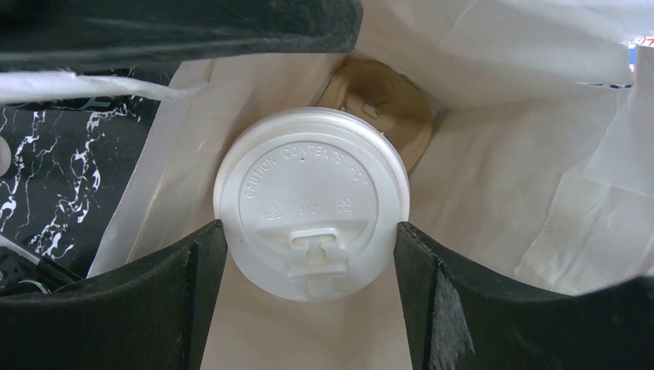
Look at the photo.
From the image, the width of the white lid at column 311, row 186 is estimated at 3.1 in.
